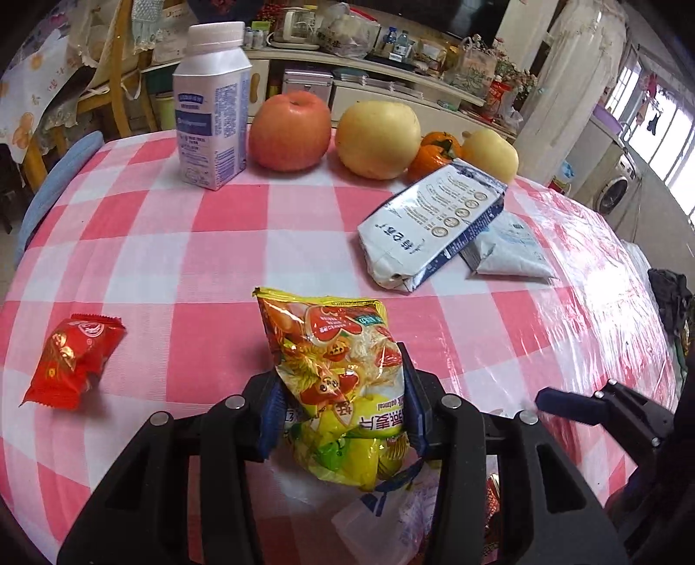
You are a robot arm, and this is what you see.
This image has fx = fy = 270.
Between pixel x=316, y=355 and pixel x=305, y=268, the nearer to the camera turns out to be pixel x=316, y=355.
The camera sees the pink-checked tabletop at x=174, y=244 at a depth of 0.154 m.
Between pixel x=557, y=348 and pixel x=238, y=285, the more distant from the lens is pixel x=557, y=348.
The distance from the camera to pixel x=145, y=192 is 0.175 m.
